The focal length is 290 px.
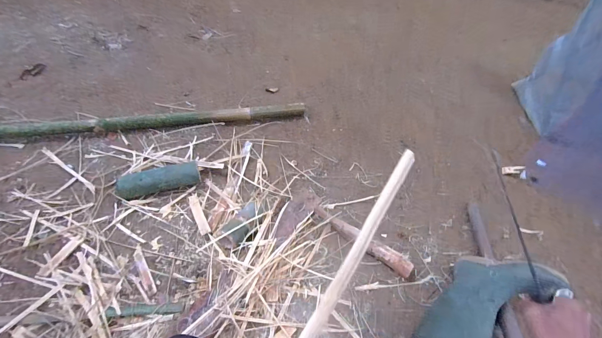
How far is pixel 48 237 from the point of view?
2.784 ft

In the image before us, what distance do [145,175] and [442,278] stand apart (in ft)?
3.31

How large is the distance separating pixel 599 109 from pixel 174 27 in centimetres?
244.5

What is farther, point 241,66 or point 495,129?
point 241,66

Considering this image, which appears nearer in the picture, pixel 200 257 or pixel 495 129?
pixel 200 257

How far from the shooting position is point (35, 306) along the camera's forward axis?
704 millimetres

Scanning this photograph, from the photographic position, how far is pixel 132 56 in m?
1.77

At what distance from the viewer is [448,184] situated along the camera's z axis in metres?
1.19

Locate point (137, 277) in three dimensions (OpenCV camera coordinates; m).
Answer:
(-0.450, 0.298, 0.791)

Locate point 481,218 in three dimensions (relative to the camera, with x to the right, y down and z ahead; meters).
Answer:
(0.651, 0.177, 1.034)

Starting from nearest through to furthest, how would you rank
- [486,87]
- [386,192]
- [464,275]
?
[386,192] < [464,275] < [486,87]

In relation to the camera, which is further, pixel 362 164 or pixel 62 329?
pixel 362 164

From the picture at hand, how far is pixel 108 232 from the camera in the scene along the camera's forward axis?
88.0 centimetres

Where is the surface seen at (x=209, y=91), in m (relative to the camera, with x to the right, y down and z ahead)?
(-0.494, -0.420, 1.557)

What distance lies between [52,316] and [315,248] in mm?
693

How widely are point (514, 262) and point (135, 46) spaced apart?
7.322ft

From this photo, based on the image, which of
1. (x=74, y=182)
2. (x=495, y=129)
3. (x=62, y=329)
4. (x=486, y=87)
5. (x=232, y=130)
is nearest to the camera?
(x=62, y=329)

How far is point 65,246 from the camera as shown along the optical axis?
82.6 cm

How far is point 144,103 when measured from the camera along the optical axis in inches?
56.11

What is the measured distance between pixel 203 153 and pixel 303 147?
0.42m

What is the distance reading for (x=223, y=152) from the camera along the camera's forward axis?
1.21m

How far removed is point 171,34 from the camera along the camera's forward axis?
203.2 cm

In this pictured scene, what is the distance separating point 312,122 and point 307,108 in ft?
0.38
